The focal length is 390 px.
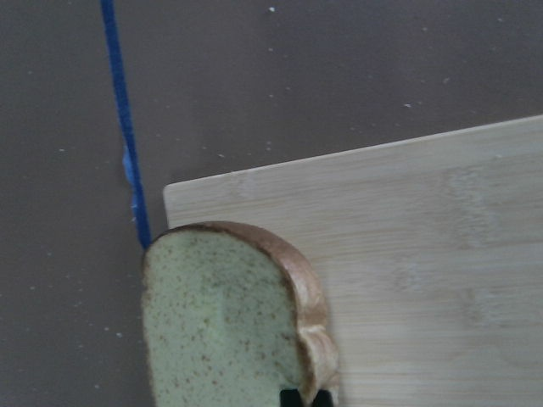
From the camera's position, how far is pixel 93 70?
265 mm

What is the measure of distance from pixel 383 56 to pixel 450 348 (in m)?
0.153

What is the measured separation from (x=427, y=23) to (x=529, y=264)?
5.06 inches

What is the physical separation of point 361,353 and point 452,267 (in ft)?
0.211

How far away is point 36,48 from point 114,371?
0.236m

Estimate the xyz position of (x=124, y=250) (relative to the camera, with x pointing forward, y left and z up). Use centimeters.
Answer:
(26.8, 10.1, -3.3)

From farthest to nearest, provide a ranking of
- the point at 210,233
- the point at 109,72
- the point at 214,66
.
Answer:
the point at 109,72
the point at 214,66
the point at 210,233

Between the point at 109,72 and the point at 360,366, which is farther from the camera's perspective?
the point at 109,72

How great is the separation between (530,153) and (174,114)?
0.196 meters

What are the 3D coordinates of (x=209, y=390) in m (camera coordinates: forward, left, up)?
(0.172, 0.028, -0.083)

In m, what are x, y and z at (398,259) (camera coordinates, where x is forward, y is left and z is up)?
(0.198, -0.063, -0.029)

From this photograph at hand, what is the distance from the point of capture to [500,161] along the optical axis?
18.2 centimetres

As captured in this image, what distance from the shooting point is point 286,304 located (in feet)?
0.502

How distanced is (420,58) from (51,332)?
312mm

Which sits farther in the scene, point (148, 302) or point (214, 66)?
point (214, 66)

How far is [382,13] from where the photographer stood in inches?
8.16

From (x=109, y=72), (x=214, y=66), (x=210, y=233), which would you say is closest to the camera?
(x=210, y=233)

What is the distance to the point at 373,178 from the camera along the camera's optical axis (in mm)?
199

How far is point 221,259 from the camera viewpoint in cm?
16.7

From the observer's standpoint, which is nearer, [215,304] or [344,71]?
[215,304]

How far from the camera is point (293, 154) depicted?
0.227 metres

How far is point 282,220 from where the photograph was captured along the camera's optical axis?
215 millimetres

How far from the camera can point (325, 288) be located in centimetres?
21.0
